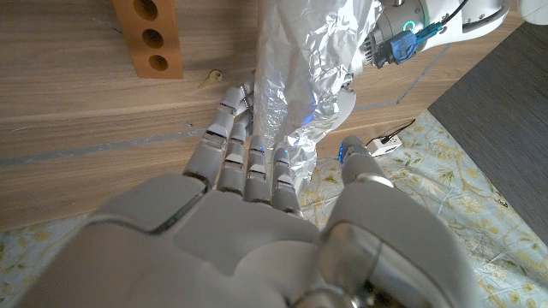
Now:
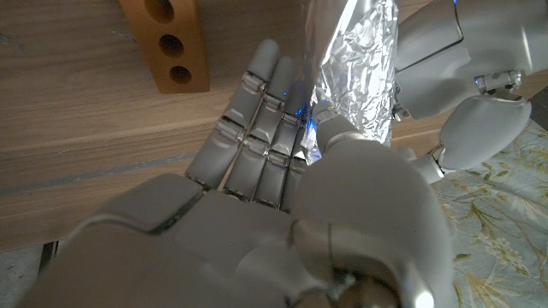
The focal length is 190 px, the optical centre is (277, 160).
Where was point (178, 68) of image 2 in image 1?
[156, 57]
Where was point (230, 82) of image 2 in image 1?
[199, 72]
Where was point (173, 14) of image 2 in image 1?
[157, 13]
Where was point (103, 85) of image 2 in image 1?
[76, 65]
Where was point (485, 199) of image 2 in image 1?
[403, 181]
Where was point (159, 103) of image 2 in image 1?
[131, 86]
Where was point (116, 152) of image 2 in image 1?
[80, 132]
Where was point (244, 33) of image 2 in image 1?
[213, 33]
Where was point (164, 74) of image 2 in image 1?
[143, 61]
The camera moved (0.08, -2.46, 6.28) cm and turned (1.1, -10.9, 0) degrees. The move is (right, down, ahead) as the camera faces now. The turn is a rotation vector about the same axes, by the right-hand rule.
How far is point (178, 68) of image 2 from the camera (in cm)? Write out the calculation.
Match in image 1: (156, 57)
Lens distortion: small, but non-square pixels can throw off triangulation
Estimated depth ≈ 20.3 cm
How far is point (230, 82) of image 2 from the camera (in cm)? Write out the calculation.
Match in image 1: (199, 72)
Lens distortion: small, but non-square pixels can throw off triangulation
Estimated depth ≈ 26.3 cm
